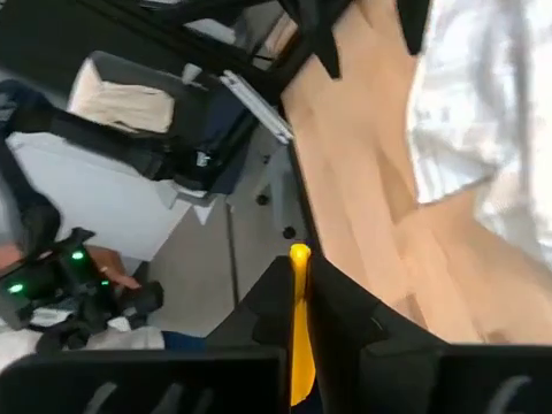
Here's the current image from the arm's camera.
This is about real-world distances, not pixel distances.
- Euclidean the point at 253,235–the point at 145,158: 68.1 in
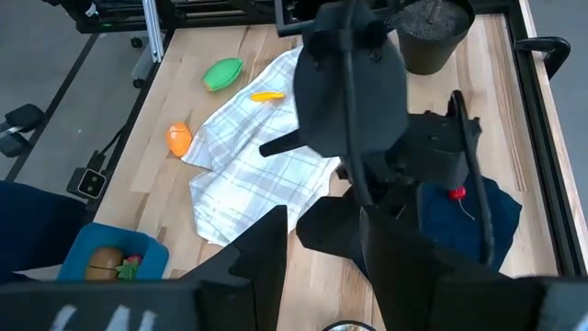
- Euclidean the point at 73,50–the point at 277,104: 99.5 in
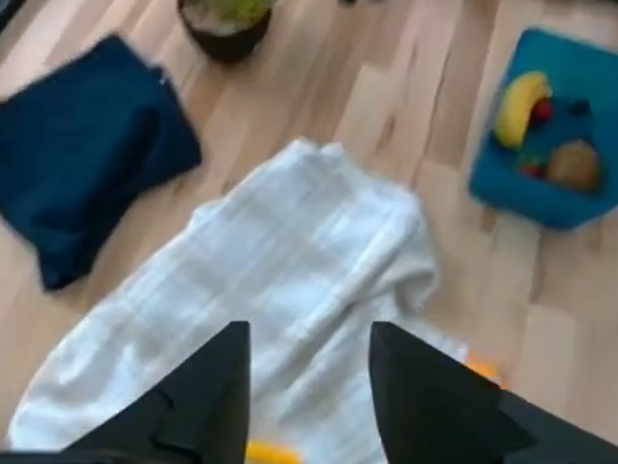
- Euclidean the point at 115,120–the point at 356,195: 9.8 in
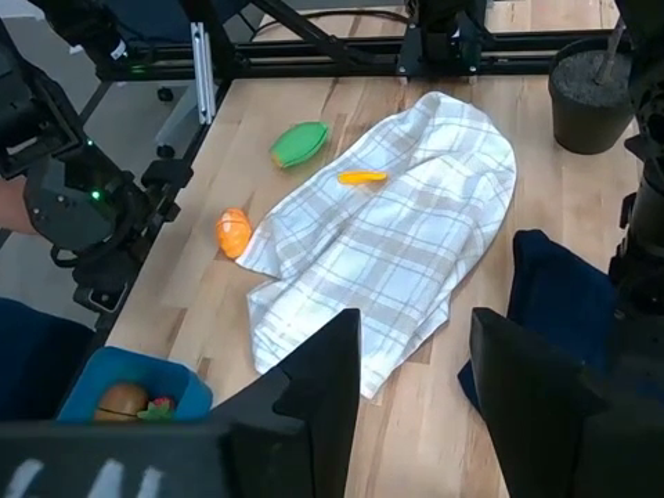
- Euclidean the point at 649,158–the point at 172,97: 93.5 in
